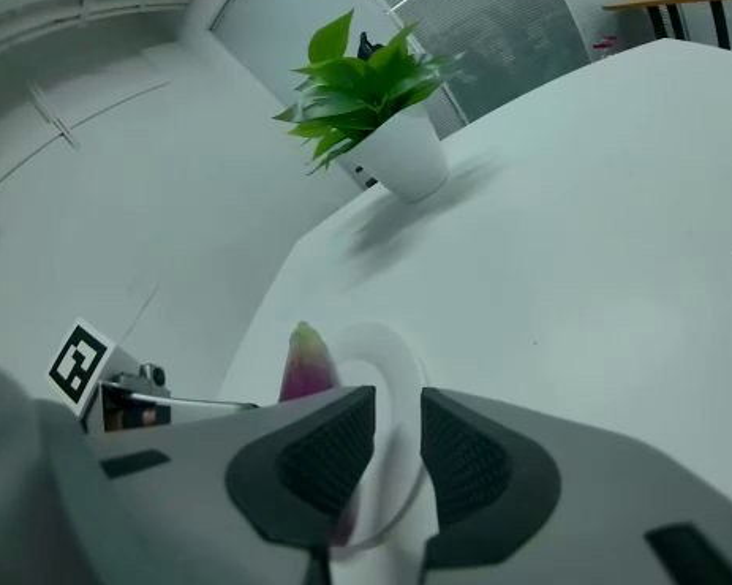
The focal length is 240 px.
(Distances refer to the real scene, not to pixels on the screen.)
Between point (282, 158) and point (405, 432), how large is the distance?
209.9cm

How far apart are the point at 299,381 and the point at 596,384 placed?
0.533 ft

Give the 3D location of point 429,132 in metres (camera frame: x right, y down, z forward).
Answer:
(0.065, -0.174, 0.220)

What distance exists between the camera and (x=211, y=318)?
119.0 cm

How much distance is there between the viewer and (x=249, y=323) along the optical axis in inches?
52.31

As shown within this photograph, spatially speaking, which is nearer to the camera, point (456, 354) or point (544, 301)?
point (544, 301)

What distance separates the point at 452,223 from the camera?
20.1 centimetres

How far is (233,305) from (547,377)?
4.788ft

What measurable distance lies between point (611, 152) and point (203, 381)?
1.506 m

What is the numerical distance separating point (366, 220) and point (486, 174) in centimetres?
19.8

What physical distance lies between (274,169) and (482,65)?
67.25 inches

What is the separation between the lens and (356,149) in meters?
0.230

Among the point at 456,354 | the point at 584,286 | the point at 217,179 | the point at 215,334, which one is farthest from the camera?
the point at 217,179

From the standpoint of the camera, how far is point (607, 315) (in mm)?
77

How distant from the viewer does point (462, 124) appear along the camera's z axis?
4.893 feet

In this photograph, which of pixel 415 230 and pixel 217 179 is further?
pixel 217 179

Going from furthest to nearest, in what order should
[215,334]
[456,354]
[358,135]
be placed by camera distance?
[215,334] > [358,135] > [456,354]

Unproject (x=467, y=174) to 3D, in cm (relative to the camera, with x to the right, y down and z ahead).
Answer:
(11.0, -13.1, 23.1)

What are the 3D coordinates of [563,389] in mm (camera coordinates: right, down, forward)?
(82, 44, 78)

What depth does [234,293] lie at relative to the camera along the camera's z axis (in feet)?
4.305

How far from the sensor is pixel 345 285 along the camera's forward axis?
0.918 ft

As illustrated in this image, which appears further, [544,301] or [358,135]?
[358,135]

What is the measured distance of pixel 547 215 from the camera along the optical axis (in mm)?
129
